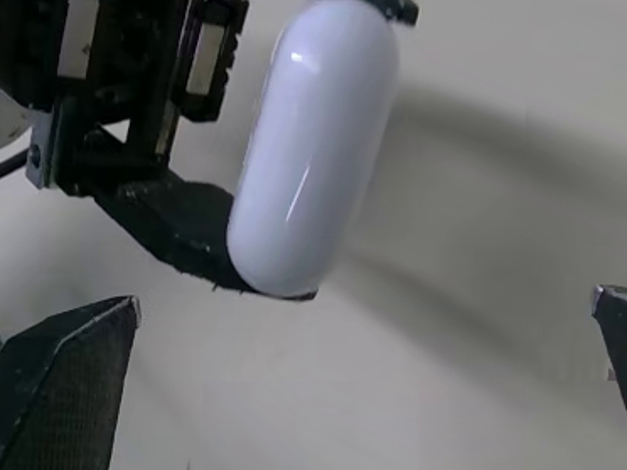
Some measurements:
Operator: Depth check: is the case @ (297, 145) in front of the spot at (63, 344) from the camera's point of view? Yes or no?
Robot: No.
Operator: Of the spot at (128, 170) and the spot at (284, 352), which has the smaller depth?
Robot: The spot at (128, 170).
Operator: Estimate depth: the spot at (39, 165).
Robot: 17cm.
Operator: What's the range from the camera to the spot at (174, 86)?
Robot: 18cm.
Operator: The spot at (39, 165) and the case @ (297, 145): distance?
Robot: 10cm.
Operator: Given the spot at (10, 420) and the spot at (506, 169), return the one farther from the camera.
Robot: The spot at (506, 169).
